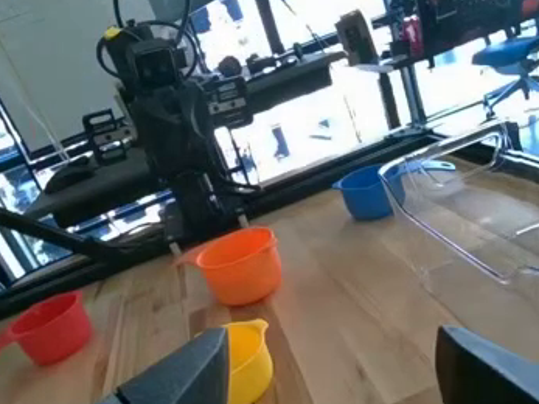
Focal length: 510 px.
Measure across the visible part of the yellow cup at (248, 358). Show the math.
Physical size ≈ 6.5 cm
Edges: (247, 322), (250, 403)
Apparent size = √((250 - 247)² + (403 - 322)²) = 81 px
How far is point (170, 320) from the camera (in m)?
0.553
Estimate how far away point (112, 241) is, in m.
0.806
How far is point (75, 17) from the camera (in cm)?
313.7
